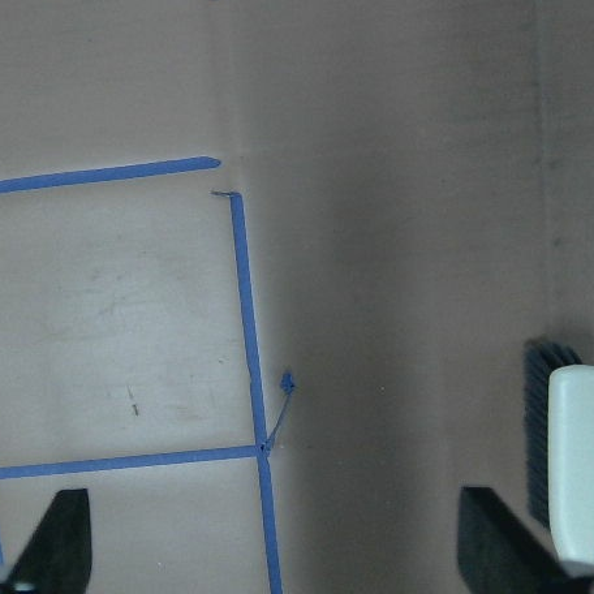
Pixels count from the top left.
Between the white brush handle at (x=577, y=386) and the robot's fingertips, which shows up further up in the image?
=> The white brush handle at (x=577, y=386)
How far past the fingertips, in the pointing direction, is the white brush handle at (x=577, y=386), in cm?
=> Roughly 26.7 cm
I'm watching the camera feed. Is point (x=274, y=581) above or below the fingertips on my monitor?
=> Below
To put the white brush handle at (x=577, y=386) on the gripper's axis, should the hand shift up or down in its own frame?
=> Down
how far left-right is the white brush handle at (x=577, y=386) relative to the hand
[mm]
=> 231 mm to the right
